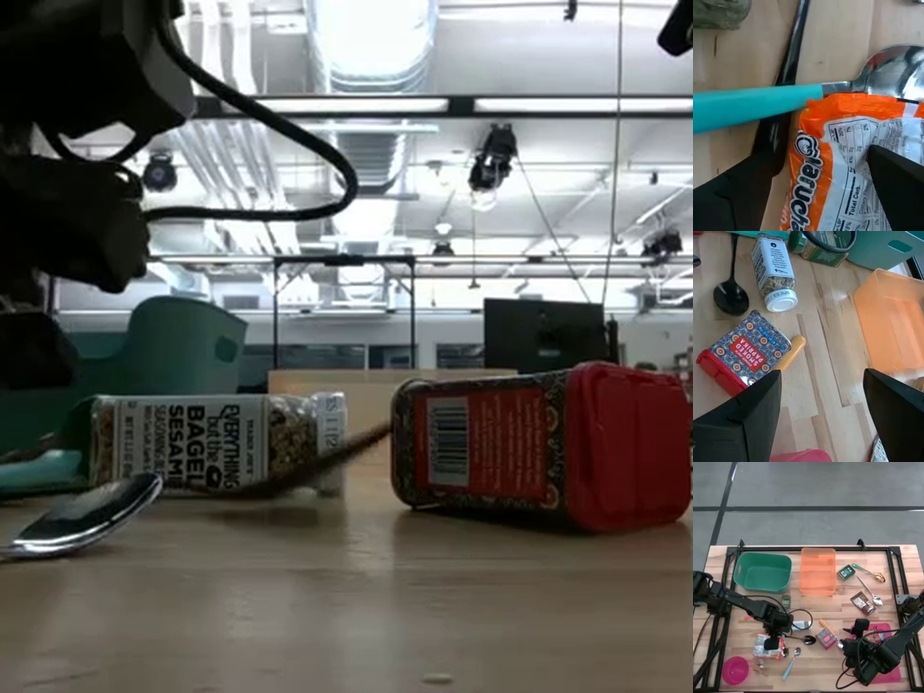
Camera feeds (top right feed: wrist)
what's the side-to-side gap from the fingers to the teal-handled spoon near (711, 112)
Something like 0.05 m to the left.
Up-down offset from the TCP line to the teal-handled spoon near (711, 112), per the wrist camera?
Estimate: 0.03 m up.
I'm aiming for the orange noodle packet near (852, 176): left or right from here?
Right, as far as I can tell.
